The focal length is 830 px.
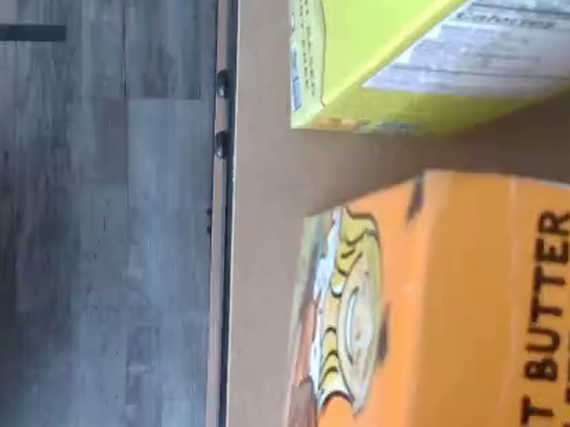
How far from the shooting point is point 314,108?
22.1 cm

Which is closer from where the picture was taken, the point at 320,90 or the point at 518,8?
the point at 518,8

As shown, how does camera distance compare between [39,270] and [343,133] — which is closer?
[343,133]

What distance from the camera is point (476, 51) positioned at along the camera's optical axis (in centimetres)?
15.2

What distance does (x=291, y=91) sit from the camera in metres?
0.253

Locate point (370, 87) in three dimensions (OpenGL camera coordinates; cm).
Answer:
(1.9, 2.8, -18.6)

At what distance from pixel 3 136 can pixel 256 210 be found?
78.0 centimetres

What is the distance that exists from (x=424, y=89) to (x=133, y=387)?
32.89 inches

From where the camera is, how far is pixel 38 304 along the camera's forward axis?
0.956 m

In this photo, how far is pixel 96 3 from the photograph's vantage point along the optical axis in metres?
0.982

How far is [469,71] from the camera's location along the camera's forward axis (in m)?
0.167

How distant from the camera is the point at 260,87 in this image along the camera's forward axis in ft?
0.843

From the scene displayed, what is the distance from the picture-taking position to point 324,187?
257 mm

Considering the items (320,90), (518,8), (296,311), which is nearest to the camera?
(518,8)

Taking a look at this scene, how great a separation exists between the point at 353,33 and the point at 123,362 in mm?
839

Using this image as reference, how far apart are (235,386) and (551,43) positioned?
146mm

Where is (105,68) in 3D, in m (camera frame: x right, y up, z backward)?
(-0.208, 0.168, -0.979)

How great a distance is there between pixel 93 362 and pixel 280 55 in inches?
30.19

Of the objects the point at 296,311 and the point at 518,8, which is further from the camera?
the point at 296,311

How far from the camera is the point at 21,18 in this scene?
3.190 ft

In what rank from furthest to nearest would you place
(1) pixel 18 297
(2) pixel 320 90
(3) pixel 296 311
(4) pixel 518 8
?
(1) pixel 18 297 → (3) pixel 296 311 → (2) pixel 320 90 → (4) pixel 518 8

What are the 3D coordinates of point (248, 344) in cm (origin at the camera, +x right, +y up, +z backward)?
(-1.1, -4.0, -25.1)
